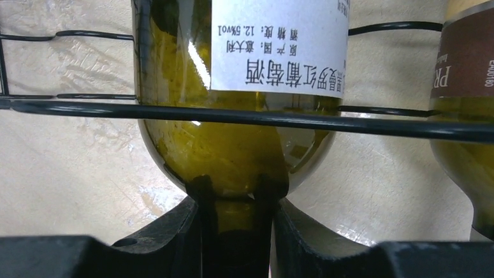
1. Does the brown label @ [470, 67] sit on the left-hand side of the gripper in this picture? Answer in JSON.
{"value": false}
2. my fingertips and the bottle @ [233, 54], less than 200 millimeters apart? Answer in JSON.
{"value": true}
